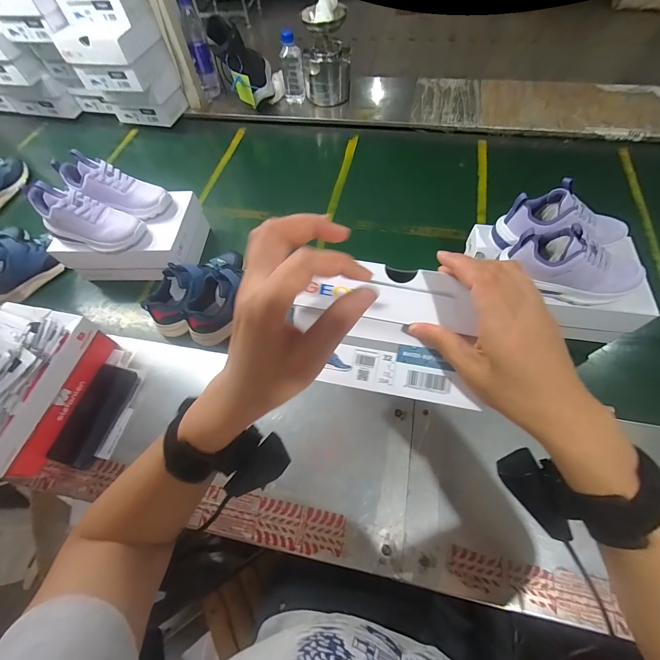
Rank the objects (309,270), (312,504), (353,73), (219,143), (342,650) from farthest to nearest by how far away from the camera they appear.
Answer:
(353,73), (219,143), (312,504), (342,650), (309,270)

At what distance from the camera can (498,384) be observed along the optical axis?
0.227m

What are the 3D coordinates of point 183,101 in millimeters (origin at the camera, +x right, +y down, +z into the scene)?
(-444, -694, 955)

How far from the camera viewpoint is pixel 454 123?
875 mm

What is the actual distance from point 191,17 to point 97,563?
1.229 meters

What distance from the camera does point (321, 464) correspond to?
475mm

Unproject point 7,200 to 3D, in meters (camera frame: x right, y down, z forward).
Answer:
(-0.872, -0.350, 0.850)

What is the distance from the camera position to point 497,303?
0.711ft

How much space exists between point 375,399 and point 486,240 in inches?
13.82

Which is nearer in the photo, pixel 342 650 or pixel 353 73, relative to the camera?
pixel 342 650

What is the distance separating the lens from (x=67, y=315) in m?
0.520

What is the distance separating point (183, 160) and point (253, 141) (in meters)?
0.250

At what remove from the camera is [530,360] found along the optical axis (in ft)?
0.710

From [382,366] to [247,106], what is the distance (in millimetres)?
1013

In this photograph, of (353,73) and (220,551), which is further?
(353,73)

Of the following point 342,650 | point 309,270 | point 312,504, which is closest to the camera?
point 309,270

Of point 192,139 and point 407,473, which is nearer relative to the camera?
point 407,473

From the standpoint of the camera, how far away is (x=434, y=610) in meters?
0.436

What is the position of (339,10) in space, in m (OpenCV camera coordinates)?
(0.024, -0.850, 0.837)

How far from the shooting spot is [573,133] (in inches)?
32.96

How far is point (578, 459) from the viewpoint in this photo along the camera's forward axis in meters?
0.215

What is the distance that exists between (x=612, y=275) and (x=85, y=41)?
3.997 feet

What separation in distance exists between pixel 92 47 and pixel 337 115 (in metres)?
0.646
